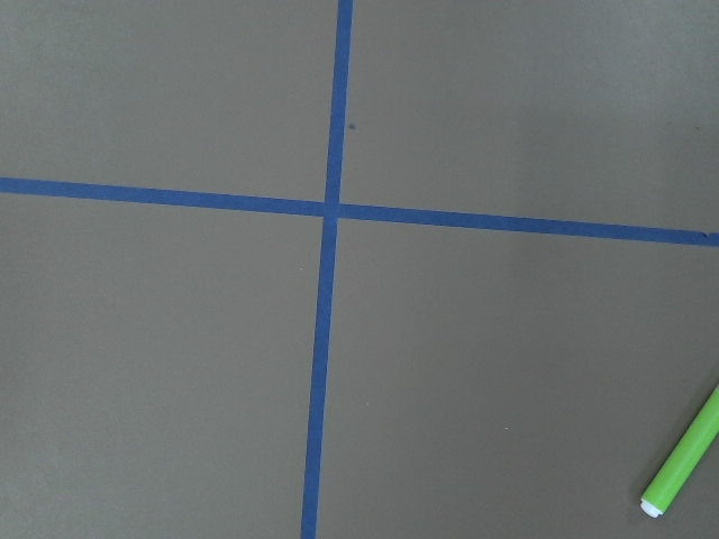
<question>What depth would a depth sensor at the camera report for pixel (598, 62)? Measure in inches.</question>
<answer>14.7 inches.</answer>
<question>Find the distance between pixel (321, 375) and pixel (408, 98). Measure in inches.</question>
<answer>7.9 inches.</answer>
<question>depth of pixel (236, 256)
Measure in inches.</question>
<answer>14.0 inches.</answer>
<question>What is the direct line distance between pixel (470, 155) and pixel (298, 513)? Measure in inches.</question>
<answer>10.7 inches.</answer>
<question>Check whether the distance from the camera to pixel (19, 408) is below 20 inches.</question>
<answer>Yes.</answer>
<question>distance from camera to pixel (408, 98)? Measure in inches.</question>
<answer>14.4 inches.</answer>
